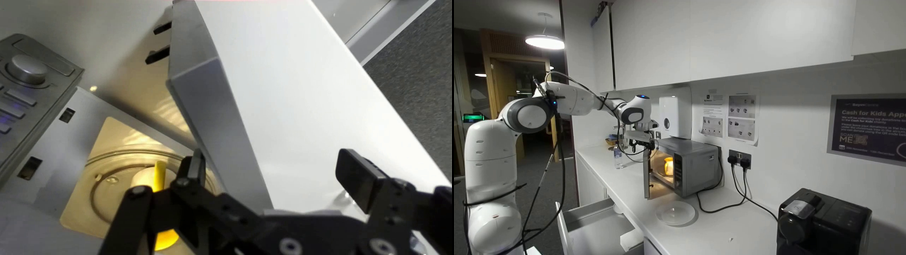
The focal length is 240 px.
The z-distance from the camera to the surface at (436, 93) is 166 cm.
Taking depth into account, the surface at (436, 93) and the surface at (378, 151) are 161 cm apart.
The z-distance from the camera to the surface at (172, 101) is 39 cm.
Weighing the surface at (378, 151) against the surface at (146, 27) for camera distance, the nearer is the surface at (146, 27).
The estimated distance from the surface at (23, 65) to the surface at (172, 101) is 19 cm.
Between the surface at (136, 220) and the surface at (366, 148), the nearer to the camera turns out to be the surface at (136, 220).
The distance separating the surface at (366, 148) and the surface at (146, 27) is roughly 50 cm.
